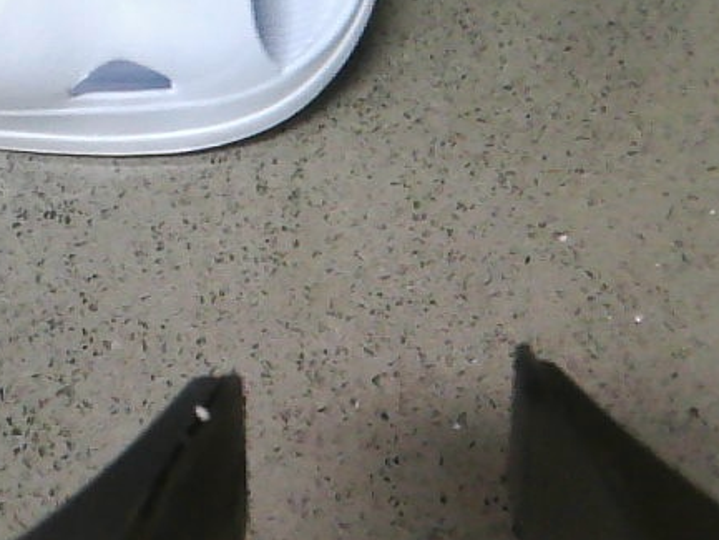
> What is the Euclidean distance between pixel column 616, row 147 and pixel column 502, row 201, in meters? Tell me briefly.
Estimated: 0.05 meters.
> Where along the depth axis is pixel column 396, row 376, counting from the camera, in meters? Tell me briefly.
0.25 meters.
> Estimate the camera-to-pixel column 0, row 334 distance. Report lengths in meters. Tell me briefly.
Somewhere near 0.25 meters.
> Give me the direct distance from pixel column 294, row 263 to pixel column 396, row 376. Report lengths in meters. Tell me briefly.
Roughly 0.05 meters in a straight line.
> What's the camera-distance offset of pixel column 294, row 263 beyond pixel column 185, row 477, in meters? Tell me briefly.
My estimate is 0.18 meters.
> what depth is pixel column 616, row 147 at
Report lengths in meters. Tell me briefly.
0.29 meters from the camera.
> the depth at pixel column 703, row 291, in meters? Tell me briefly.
Roughly 0.27 meters.
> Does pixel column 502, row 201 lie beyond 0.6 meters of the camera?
no
